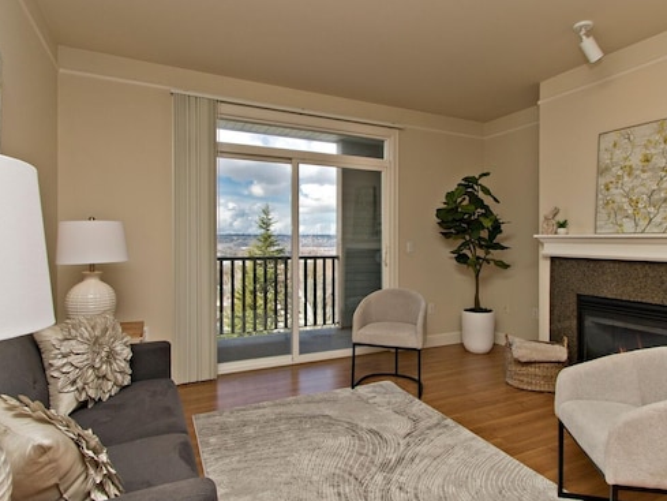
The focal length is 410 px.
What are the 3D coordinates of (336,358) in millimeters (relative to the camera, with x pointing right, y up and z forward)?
(40, -1099, 4221)

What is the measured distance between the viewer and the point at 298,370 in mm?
3822

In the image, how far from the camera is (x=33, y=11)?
254 cm

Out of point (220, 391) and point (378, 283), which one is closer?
point (220, 391)

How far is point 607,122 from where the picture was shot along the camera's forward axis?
2.94m

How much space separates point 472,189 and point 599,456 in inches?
126

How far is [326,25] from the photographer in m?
2.72

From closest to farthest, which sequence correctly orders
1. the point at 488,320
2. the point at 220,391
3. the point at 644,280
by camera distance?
1. the point at 644,280
2. the point at 220,391
3. the point at 488,320

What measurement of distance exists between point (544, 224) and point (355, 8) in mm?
2292

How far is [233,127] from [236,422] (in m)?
2.48

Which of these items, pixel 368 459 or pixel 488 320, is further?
pixel 488 320

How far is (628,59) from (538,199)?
156 centimetres

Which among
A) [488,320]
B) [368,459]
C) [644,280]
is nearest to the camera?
[368,459]

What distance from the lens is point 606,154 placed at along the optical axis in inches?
115

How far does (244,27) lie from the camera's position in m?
2.81

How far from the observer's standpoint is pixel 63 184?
10.6 ft

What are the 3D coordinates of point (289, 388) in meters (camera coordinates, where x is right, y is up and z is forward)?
(-0.34, -1.10, 3.34)

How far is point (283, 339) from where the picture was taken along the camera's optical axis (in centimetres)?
410

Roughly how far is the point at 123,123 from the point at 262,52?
4.05 ft

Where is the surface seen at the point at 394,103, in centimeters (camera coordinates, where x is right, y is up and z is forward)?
(64, 152, 420)

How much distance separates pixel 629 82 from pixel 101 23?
367 cm

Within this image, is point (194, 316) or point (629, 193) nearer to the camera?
point (629, 193)

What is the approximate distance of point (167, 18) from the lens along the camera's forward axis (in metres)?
2.74
